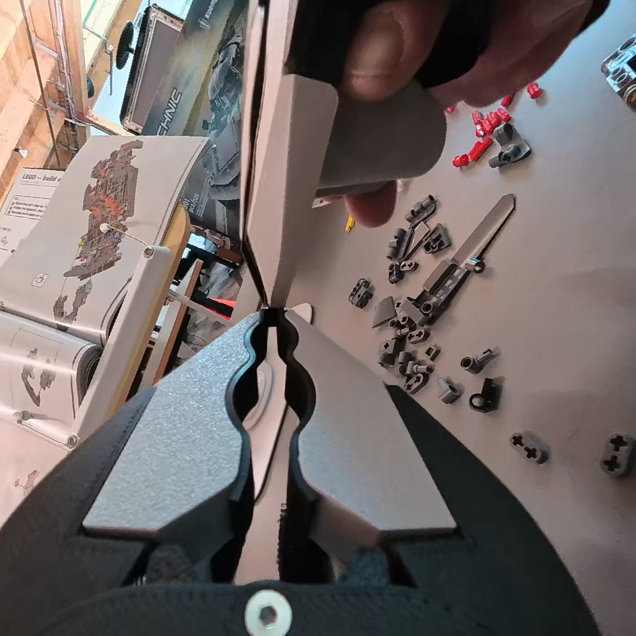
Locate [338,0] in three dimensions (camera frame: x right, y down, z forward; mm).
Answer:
(4, -73, 98)

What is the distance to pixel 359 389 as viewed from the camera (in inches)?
3.73

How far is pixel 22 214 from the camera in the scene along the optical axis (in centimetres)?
45.7

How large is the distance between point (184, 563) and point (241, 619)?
13 mm

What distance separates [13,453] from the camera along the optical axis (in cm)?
33.4

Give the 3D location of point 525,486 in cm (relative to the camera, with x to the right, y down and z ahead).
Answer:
(8.5, 7.2, 16.5)

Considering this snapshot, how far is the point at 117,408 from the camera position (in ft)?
1.10

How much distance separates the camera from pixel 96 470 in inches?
2.59

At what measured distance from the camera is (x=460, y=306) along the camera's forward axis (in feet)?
0.79

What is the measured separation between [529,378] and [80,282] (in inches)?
15.49

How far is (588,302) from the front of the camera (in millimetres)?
180

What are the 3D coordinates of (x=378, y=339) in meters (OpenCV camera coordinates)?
(0.043, 0.019, 0.296)

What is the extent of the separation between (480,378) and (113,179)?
17.08 inches

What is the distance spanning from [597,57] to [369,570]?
0.28 m

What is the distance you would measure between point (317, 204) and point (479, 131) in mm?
281

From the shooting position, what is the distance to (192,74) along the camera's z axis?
645 millimetres

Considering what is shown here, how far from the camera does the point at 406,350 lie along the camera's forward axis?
0.27m

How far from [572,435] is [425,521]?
4.99 inches
